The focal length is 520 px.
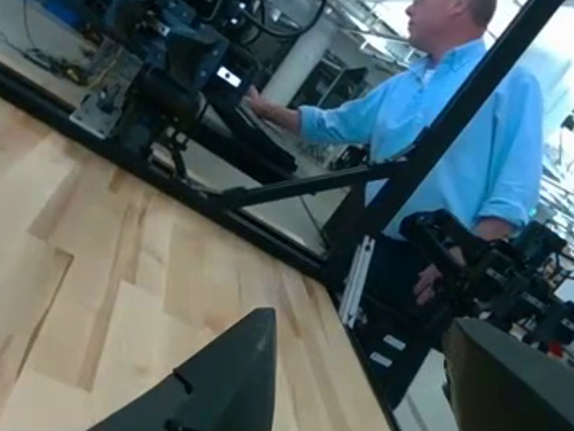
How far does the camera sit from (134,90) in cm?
63.3

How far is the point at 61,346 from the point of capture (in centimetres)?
31.4

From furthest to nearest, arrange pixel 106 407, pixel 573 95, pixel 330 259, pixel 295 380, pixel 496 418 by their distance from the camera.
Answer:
pixel 573 95 → pixel 330 259 → pixel 295 380 → pixel 106 407 → pixel 496 418

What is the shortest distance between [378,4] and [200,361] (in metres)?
4.18

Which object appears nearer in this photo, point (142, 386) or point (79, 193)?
point (142, 386)

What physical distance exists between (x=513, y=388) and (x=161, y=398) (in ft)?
0.17

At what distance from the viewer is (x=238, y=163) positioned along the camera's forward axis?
32.57 inches

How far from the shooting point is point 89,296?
372 mm

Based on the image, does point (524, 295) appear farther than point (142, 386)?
Yes

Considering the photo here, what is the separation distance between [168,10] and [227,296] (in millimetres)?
300

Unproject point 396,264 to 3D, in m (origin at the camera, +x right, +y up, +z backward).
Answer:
(0.165, -0.074, -0.773)

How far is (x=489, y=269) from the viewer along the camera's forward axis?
2.154 feet

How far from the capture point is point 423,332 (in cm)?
77.7

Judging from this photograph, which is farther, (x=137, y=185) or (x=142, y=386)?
(x=137, y=185)

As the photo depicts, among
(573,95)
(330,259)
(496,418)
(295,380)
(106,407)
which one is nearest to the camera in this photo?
(496,418)

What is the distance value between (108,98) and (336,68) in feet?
10.47

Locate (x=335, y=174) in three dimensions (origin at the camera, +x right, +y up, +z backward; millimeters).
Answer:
(64, 53, -685)

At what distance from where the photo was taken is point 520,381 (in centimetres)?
7.3

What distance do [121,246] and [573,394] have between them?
43.0cm

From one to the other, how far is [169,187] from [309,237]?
21.1cm

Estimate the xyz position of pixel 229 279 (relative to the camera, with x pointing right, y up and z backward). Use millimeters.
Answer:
(-59, -66, -541)

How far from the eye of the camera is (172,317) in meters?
0.41

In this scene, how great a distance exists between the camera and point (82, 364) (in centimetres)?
31.2
